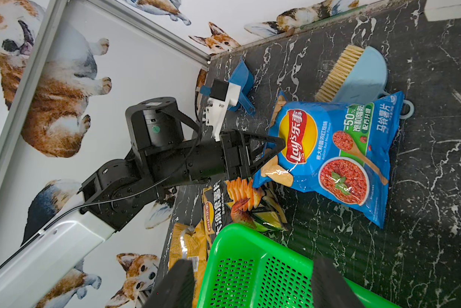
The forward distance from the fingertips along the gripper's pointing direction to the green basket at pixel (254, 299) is 21.7 centimetres.
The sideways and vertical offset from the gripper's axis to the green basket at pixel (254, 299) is 0.1 centimetres right and 37.8 centimetres down.
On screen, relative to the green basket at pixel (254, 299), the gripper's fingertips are higher.
